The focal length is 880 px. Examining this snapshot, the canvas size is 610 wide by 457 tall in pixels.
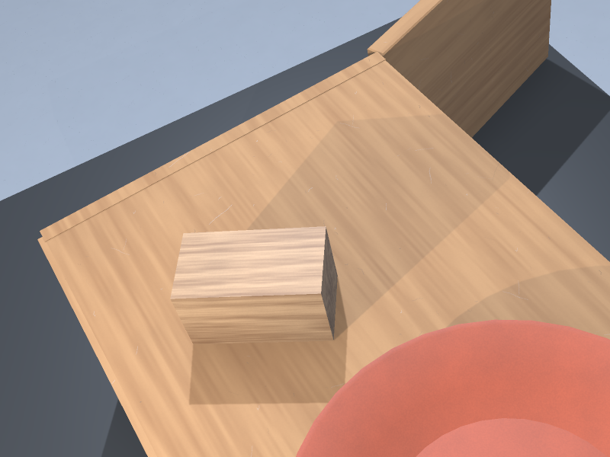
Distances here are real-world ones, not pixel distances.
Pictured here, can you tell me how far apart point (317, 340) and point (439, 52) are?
0.937 feet

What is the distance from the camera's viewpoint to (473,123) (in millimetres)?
754

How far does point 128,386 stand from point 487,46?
0.413m

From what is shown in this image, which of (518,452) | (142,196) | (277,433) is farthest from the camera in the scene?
(142,196)

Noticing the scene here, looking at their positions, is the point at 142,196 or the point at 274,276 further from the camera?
the point at 142,196

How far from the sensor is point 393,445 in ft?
1.356

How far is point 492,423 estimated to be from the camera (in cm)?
41.6

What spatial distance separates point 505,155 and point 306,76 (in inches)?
8.52

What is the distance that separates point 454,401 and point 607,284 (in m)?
0.107

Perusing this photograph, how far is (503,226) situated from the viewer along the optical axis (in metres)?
0.492

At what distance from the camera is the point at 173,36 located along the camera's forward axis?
2.306 metres

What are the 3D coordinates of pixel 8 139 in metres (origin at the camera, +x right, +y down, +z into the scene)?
(-0.725, -0.219, 2.160)

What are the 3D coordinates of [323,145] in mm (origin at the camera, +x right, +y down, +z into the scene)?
(12, -52, 555)

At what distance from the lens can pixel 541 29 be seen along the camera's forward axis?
776 mm

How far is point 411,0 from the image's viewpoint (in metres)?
2.236

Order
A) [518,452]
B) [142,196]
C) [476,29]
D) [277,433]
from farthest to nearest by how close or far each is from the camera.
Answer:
1. [476,29]
2. [142,196]
3. [277,433]
4. [518,452]

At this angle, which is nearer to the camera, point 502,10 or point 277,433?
point 277,433

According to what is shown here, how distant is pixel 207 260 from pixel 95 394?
26.4 centimetres

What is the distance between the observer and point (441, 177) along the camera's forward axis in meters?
0.522

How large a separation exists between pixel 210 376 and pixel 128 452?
0.674ft

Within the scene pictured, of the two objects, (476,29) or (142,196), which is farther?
(476,29)

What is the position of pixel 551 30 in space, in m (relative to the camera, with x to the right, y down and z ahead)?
(0.581, -0.468, 2.080)

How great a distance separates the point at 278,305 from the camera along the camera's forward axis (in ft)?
1.449
